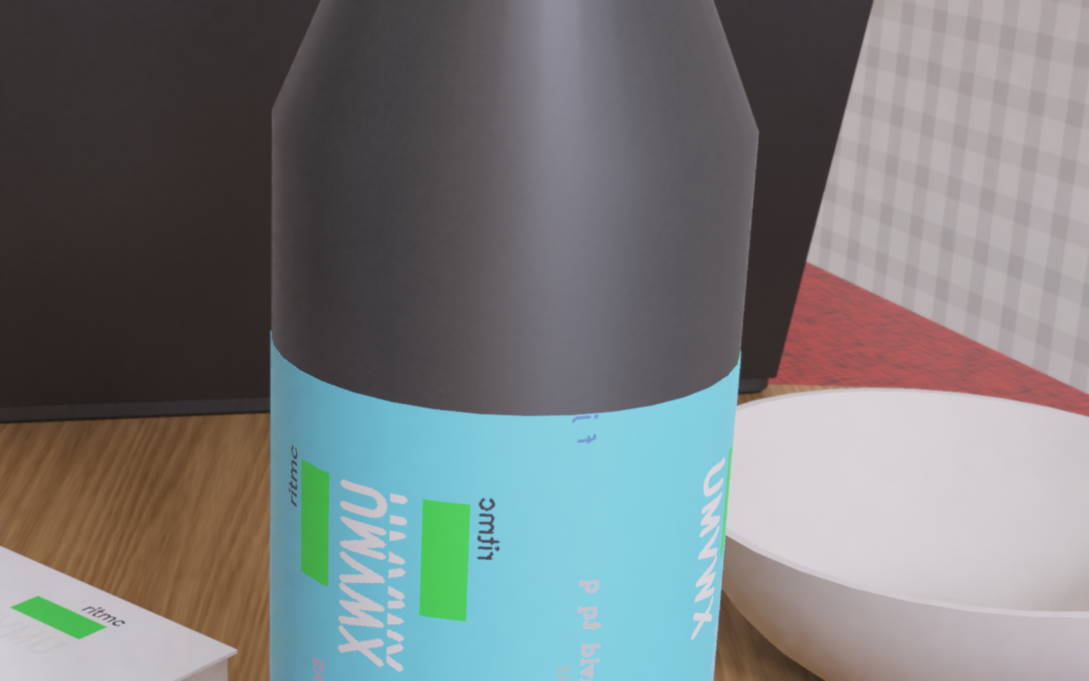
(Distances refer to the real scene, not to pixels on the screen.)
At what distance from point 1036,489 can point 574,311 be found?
1.138ft

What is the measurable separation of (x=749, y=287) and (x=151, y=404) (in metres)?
0.23

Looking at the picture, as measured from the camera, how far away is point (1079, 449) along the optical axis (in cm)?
56.5

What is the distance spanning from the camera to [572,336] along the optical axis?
10.24 inches

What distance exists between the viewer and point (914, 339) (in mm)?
824

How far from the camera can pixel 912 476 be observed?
0.58m

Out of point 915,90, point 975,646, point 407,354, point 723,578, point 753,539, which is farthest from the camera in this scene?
point 915,90

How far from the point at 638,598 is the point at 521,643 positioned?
19 mm

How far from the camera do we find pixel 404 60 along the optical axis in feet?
0.84

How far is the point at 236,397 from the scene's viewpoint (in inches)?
26.76

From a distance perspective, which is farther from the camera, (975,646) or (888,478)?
(888,478)

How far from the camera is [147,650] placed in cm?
47.1

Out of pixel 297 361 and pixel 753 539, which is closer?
pixel 297 361

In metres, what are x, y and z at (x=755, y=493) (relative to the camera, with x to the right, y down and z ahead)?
(0.064, 0.046, 0.556)

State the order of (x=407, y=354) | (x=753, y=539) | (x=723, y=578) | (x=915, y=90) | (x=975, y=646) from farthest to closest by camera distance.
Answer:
(x=915, y=90) > (x=753, y=539) > (x=723, y=578) > (x=975, y=646) > (x=407, y=354)

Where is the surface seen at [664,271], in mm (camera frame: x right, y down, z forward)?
(17, -10, 264)

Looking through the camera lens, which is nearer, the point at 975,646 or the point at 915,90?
the point at 975,646

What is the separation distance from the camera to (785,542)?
21.85 inches

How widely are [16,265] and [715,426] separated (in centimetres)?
40.0

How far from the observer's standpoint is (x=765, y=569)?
0.46 metres

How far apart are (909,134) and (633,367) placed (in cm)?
82.5

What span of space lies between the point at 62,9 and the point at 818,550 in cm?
28.8

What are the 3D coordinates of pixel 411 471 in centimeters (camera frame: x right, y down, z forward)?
(-1.9, 1.9, 26.7)
